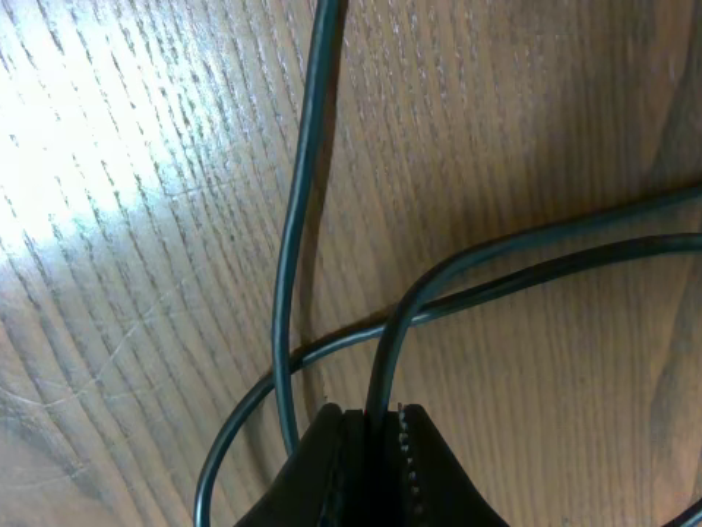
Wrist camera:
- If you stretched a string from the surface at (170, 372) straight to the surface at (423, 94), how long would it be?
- About 10.4 centimetres
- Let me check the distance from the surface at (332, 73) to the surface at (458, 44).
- About 3.0 centimetres
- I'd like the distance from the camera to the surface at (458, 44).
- About 10.8 centimetres
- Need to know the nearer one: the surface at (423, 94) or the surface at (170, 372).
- The surface at (423, 94)
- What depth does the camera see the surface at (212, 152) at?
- About 11.7 centimetres
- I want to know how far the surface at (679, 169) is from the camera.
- About 12.1 centimetres
